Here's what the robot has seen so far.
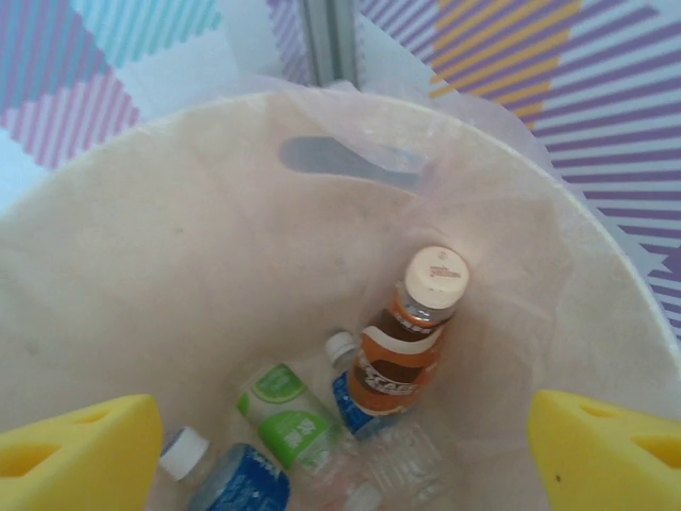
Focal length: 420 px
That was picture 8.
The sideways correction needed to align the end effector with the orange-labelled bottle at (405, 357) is 41 mm to the right.
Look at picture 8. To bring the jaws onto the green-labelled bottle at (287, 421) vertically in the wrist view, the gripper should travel 200 mm down.
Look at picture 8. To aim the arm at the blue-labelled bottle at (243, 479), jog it 65 mm to the left and 188 mm down.
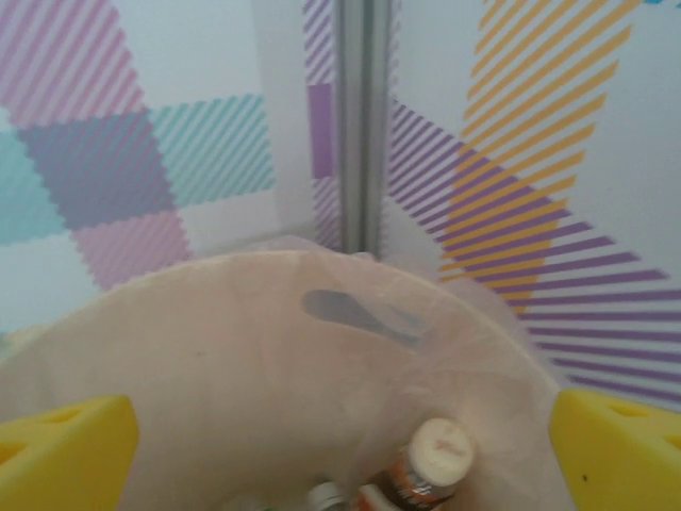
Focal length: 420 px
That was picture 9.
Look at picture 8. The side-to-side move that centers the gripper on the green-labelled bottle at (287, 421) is 42 mm to the left.
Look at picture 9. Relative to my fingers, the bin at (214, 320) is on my left.
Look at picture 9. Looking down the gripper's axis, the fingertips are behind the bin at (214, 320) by 139 mm.
